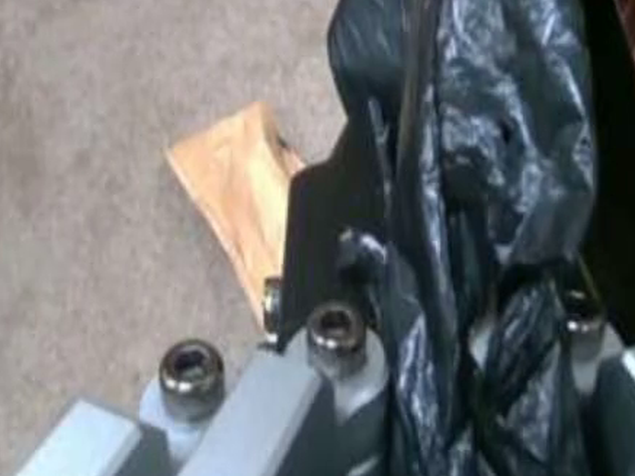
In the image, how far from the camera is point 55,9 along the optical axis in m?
0.581

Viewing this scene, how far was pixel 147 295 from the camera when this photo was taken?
1.544 ft

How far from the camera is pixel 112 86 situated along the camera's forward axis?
0.542 m

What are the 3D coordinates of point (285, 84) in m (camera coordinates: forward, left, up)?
(0.524, 0.024, 0.087)

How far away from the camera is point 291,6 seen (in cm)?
55.3

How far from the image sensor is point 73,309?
0.472 meters

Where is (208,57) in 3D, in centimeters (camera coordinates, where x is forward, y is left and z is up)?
(54.3, 8.5, 10.7)

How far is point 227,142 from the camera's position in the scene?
17.58 inches

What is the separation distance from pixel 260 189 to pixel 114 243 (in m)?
0.124

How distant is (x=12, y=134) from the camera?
0.536 m

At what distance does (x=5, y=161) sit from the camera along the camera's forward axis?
0.527 metres

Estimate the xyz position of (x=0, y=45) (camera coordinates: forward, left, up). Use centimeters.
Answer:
(57.3, 26.4, 12.0)

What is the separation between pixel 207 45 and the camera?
54.7cm
